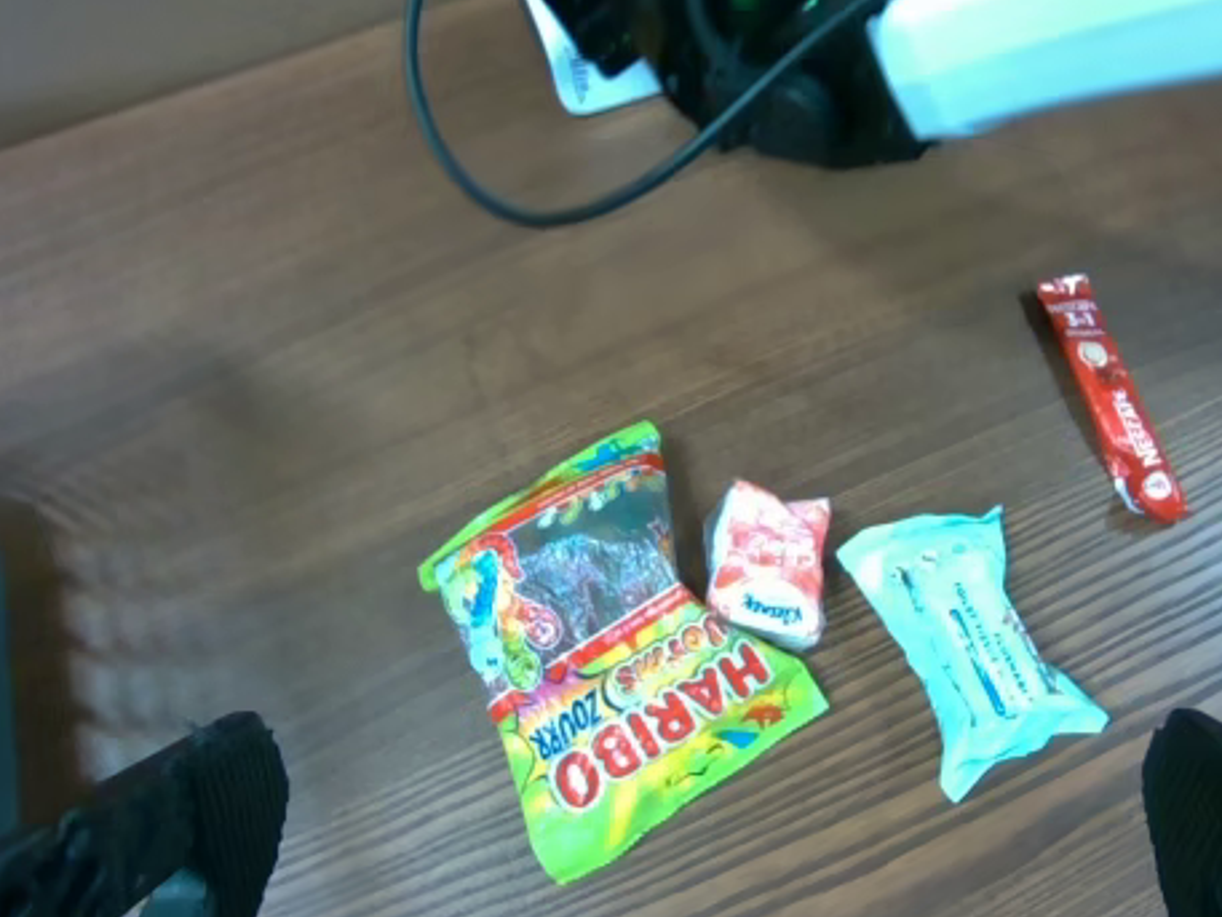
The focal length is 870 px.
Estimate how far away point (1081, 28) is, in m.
0.250
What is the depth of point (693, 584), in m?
0.438
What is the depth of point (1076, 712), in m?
0.390
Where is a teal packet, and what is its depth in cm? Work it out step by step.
Position in the image: (926, 560)
Opposite edges: (908, 520), (1026, 755)
Span in pixels = √((1026 − 908)² + (755 − 520)²) = 263 px
Actual span ≈ 11.6 cm
Distance = focal length × actual span / span in pixels = 870 × 11.6 / 263 = 38.4 cm
